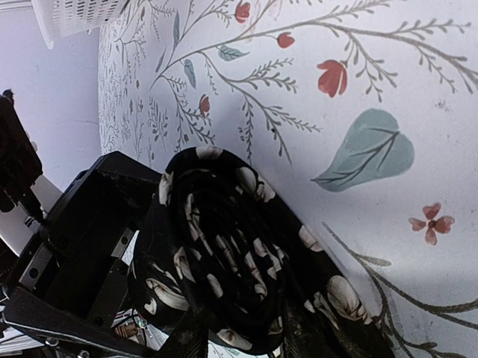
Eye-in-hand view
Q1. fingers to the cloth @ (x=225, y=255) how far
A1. about 0.027 m

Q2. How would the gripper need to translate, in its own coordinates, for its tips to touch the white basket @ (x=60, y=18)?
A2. left: 0.200 m, up: 0.164 m, forward: 0.191 m

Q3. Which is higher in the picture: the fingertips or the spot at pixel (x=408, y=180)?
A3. the spot at pixel (x=408, y=180)

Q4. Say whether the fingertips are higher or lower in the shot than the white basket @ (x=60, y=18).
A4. lower

